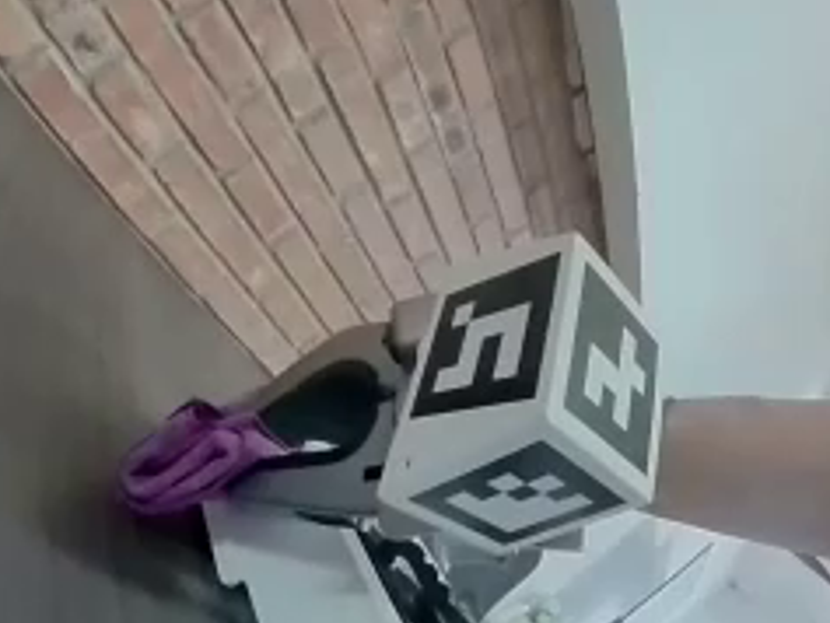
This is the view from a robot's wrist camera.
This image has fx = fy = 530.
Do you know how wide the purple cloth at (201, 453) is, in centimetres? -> 4.4 centimetres
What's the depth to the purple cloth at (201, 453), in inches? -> 9.3 inches
